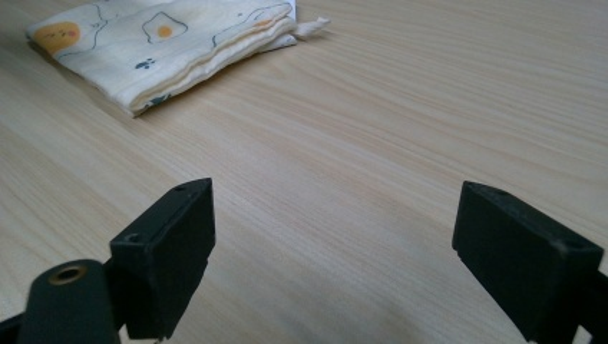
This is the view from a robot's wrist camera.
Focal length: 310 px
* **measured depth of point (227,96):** 20 centimetres
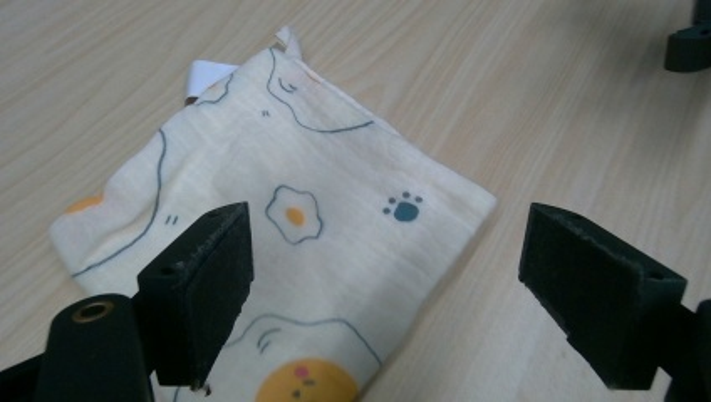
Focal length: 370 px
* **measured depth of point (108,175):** 19 centimetres
